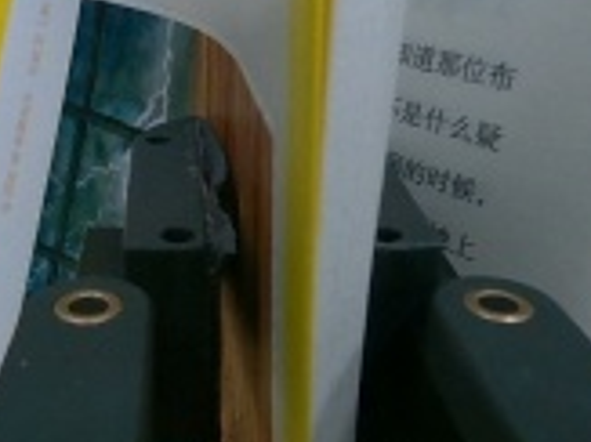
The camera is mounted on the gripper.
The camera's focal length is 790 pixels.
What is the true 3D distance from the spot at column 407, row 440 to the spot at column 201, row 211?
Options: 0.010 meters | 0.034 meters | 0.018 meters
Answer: 0.034 meters
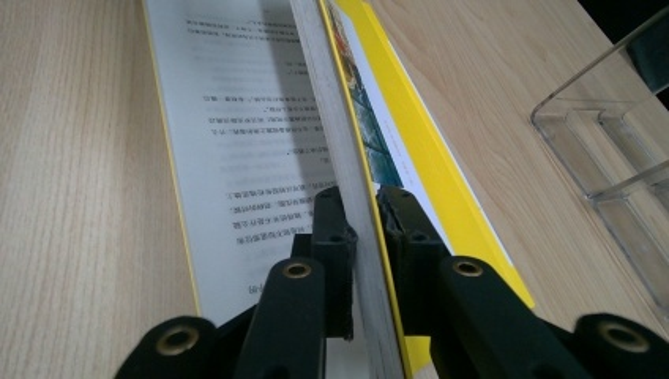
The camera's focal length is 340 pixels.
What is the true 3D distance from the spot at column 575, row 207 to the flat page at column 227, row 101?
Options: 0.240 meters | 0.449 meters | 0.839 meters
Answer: 0.240 meters
